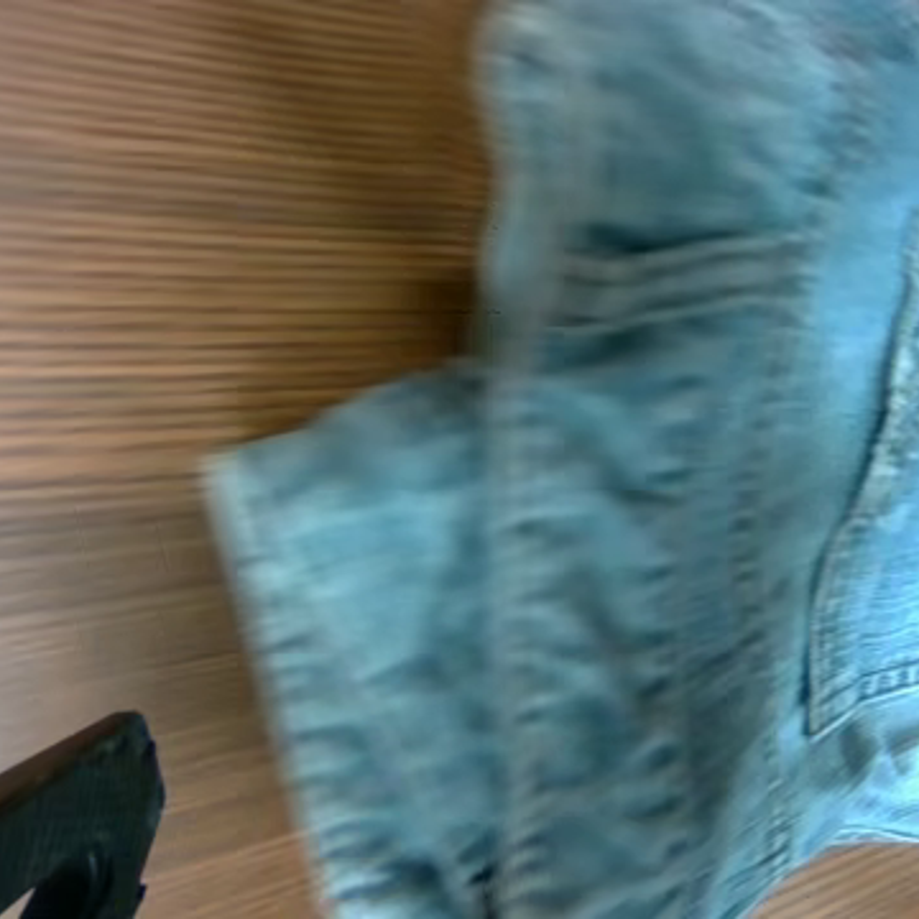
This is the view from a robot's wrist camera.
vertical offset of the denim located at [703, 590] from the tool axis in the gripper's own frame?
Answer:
down by 1.7 inches
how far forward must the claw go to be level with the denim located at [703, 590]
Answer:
3.8 inches
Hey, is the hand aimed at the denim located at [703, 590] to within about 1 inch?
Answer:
no
